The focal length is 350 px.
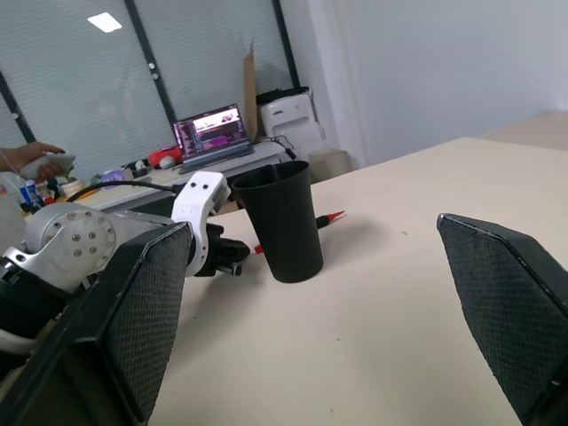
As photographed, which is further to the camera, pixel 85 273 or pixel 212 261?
pixel 212 261

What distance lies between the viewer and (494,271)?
7.6 cm

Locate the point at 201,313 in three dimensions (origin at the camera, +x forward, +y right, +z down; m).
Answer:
(0.367, -0.083, 0.106)

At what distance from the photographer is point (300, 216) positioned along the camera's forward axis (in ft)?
1.163

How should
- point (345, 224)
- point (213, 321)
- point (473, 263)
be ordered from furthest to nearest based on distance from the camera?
1. point (345, 224)
2. point (213, 321)
3. point (473, 263)

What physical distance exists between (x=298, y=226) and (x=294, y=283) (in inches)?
2.56

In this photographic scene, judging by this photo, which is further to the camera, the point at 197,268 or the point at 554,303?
the point at 197,268

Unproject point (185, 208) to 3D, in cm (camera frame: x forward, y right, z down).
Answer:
(36.4, -9.8, -0.5)

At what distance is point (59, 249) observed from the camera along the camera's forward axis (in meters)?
0.283

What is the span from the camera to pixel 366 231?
17.44 inches

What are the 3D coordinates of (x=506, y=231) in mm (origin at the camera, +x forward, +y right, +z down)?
(76, 50, 4)

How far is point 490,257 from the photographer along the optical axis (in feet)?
0.253

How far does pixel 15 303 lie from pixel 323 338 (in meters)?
0.245

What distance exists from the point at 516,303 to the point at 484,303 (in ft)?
0.039

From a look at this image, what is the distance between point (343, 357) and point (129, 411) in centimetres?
22.1

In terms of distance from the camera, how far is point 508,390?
0.244 feet

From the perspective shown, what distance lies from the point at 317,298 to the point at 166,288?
27.6 cm

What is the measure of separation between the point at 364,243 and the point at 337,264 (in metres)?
0.049

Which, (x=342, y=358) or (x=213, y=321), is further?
(x=213, y=321)

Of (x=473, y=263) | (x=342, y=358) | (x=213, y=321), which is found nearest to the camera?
(x=473, y=263)

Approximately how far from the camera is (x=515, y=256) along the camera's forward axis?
0.069m

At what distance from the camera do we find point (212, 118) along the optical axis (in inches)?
65.32

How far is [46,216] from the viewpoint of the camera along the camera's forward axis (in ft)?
0.929
